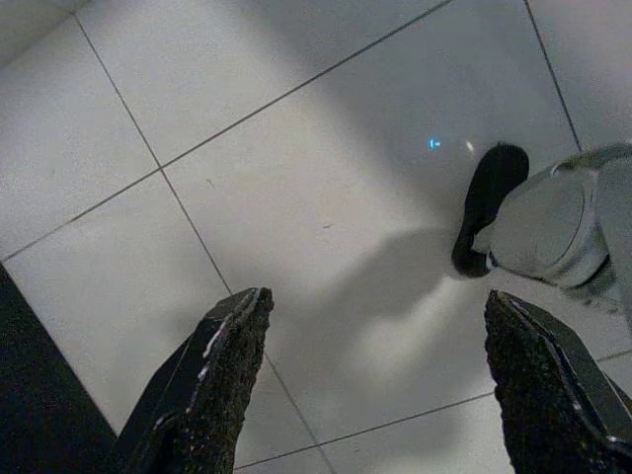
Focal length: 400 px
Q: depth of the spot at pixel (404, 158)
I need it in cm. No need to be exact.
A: 58 cm.
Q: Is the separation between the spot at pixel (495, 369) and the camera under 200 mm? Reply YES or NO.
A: YES.
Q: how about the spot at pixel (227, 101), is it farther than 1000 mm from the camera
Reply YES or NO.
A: NO.
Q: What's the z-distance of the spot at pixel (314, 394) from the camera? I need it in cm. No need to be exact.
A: 67 cm.
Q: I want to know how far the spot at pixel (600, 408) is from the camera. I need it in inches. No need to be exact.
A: 3 in.
